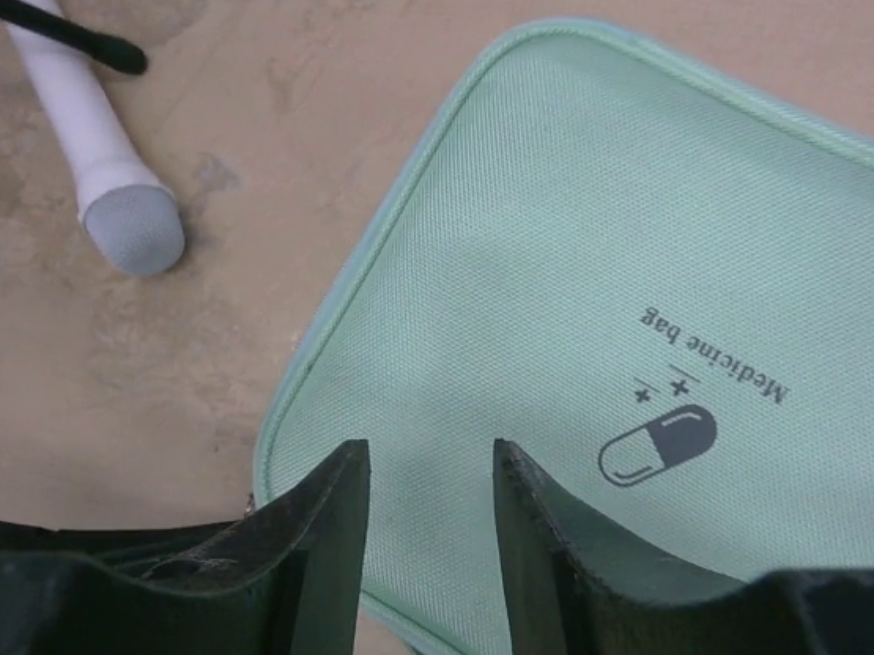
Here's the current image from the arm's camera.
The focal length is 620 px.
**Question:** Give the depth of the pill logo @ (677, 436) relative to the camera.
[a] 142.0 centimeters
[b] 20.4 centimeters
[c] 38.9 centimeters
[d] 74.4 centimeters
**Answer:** [b] 20.4 centimeters

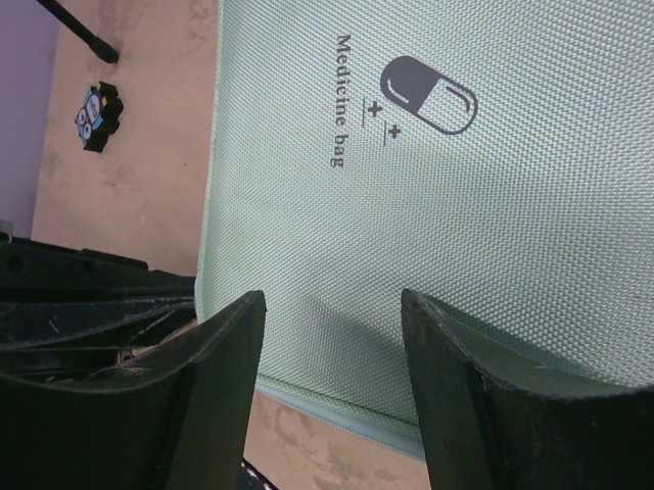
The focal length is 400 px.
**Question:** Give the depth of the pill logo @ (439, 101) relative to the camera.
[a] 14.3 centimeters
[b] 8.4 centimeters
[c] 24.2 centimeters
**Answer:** [a] 14.3 centimeters

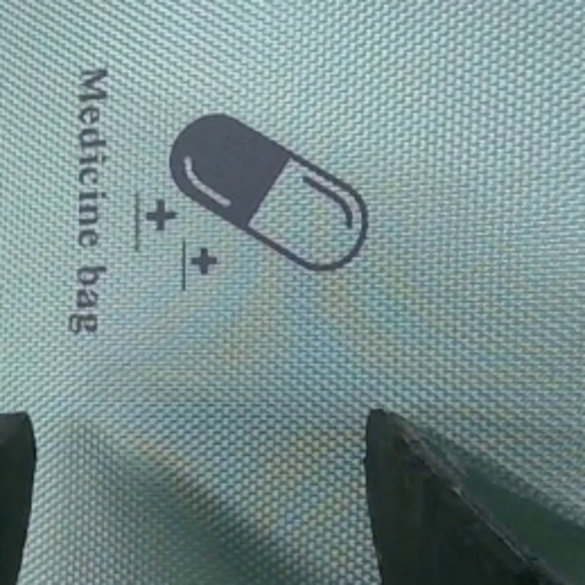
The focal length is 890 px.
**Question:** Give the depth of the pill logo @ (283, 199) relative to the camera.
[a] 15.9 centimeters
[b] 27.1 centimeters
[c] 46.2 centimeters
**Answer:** [a] 15.9 centimeters

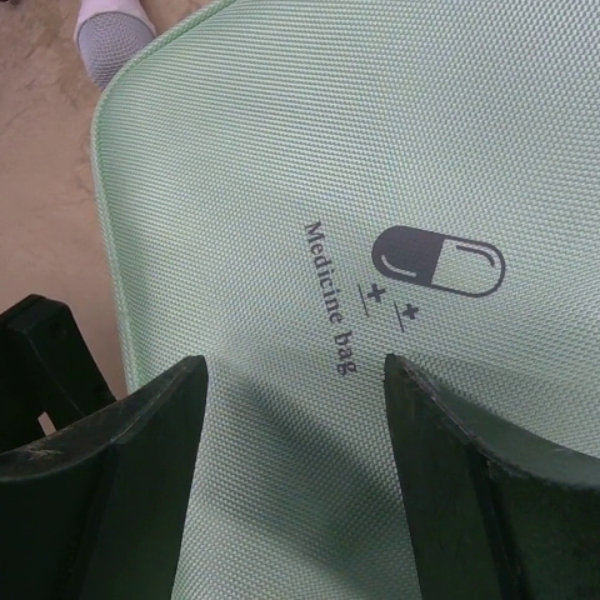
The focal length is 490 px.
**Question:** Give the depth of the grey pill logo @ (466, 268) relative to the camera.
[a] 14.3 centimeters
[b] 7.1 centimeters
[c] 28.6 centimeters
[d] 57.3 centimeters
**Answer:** [a] 14.3 centimeters

